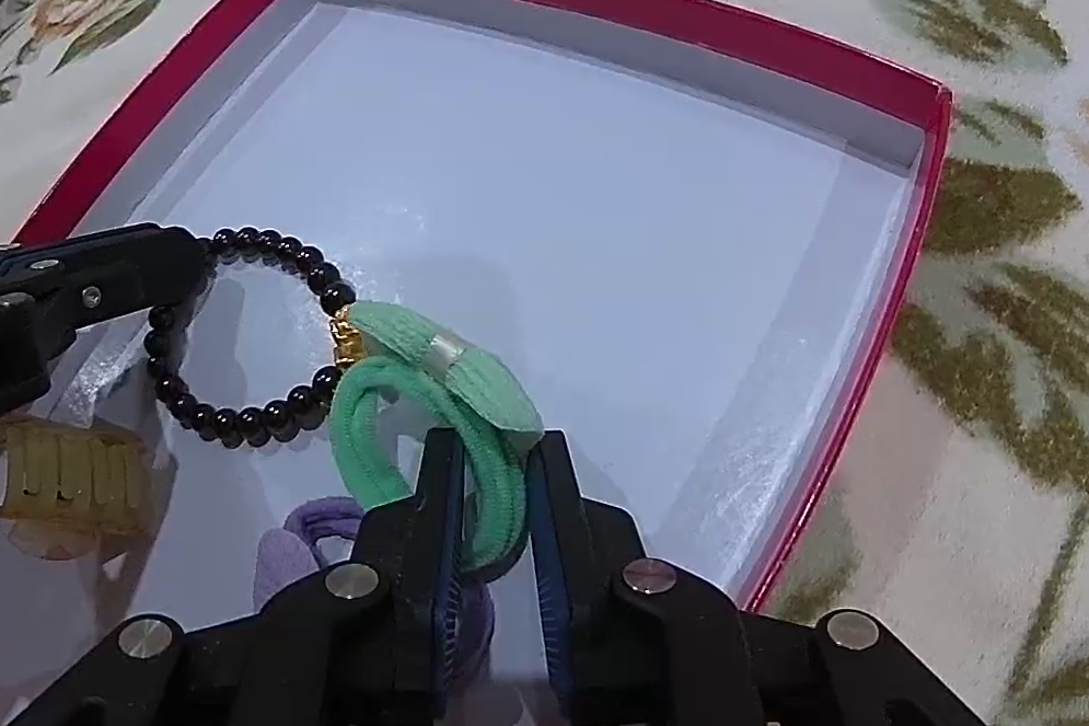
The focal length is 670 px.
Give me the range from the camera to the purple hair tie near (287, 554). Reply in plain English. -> Its depth is about 11.9 centimeters.
